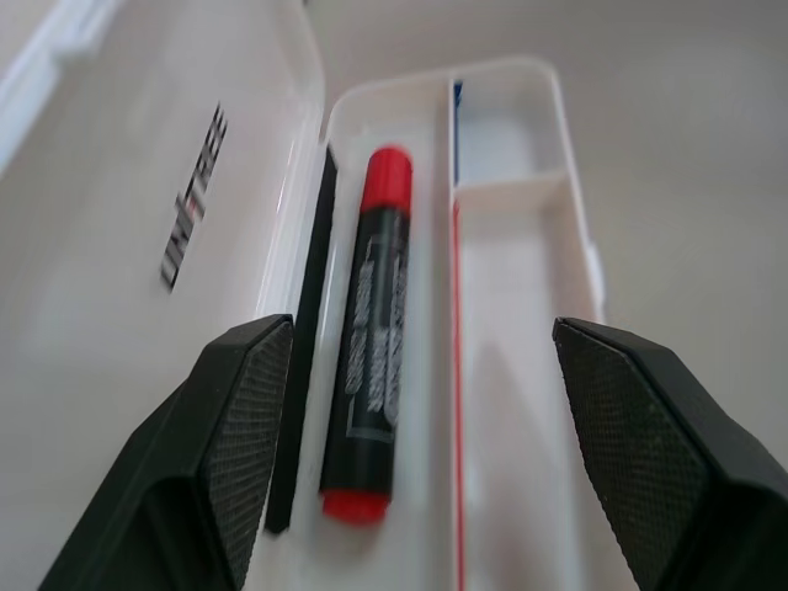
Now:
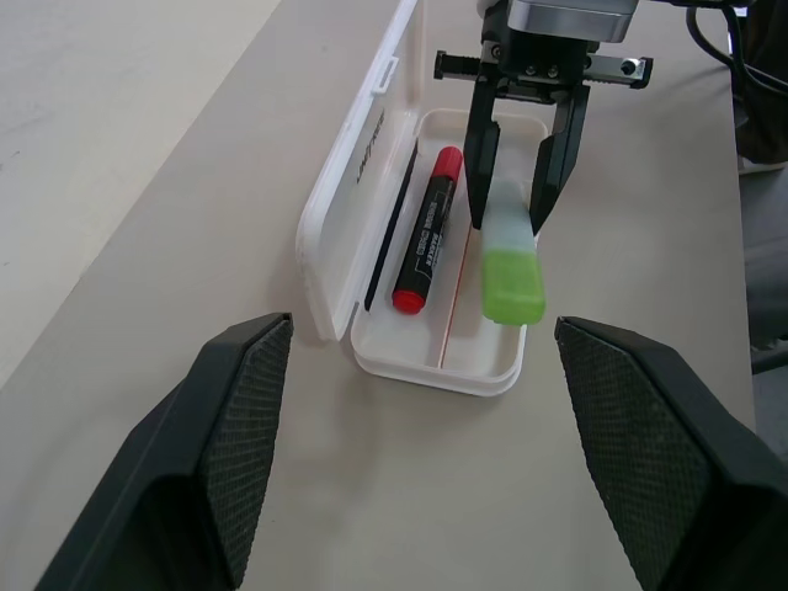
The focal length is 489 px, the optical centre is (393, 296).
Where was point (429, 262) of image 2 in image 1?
[376, 403]
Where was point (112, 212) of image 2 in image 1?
out of view
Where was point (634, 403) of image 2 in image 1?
on the gripper
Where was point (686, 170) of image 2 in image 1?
out of view
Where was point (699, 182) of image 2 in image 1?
out of view
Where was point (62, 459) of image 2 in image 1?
out of view
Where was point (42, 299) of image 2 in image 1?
out of view
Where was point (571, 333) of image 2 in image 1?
on the gripper
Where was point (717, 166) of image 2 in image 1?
out of view
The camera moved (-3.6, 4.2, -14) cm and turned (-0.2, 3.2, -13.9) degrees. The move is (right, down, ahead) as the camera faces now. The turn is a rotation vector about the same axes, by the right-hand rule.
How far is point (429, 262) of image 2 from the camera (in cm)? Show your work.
Same point in image 1: (376, 403)
Lens distortion: small
Corrected for the turn = (376, 403) rotated by (0.2, -3.2, 13.9) degrees = (324, 391)
Parallax in y = 391 - 262 = 129 px
Pixels from centre = 391 - 296 = 95 px
Depth = (focal length * move down - pixels from centre * move ahead) / parallax = (489 * 4.2 - 95 * (-14)) / 129 = (2053.8 - (-1330)) / 129 = 3383.8 / 129 = 26.2 cm
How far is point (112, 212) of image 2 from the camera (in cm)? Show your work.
Same point in image 1: out of view, so can't triangulate
Depth by eye ≈ 33.3 cm
